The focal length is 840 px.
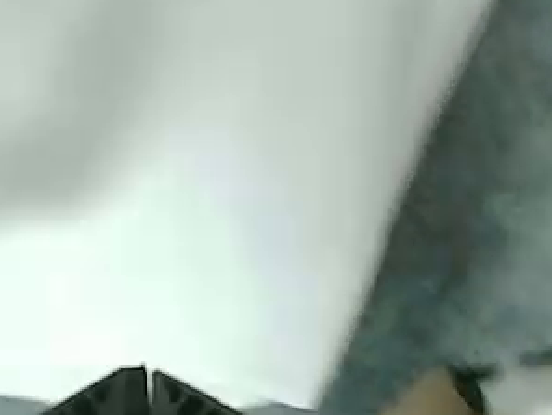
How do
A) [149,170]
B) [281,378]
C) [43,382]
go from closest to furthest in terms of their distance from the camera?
[149,170] → [43,382] → [281,378]

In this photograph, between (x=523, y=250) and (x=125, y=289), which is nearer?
(x=125, y=289)

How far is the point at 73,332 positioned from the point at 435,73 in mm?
83

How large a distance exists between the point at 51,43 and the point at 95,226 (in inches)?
1.41

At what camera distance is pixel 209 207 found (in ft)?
0.503

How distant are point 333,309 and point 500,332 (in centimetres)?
4.6

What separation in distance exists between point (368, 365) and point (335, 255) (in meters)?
0.036

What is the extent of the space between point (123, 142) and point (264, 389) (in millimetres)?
74

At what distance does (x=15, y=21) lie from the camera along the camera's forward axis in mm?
121

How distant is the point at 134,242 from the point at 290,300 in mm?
38

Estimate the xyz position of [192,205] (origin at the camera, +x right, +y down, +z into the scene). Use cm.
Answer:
(-1.5, 0.0, 15.2)

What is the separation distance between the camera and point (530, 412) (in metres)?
0.200

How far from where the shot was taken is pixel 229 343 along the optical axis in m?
0.175

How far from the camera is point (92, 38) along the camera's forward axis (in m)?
0.127

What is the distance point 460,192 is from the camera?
17.4cm

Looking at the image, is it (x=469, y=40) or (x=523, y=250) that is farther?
(x=523, y=250)

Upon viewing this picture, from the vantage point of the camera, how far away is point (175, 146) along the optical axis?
14.3cm

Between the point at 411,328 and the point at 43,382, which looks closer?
the point at 43,382

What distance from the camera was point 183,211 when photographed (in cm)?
15.2

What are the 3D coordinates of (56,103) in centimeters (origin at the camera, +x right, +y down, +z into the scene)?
(-3.5, -1.7, 13.1)

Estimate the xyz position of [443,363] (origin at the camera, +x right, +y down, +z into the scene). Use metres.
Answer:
(0.039, 0.037, 0.201)

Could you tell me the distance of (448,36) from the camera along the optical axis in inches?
5.90

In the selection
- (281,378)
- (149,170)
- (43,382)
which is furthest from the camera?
(281,378)
